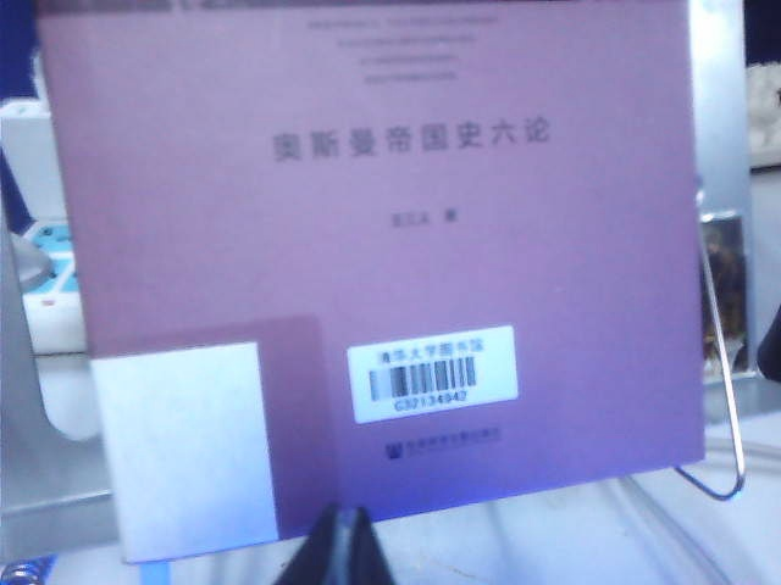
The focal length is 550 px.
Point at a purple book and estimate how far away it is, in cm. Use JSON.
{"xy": [367, 244], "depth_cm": 12.7}
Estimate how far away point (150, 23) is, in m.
0.112
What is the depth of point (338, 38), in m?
0.120
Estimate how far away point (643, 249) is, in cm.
14.1
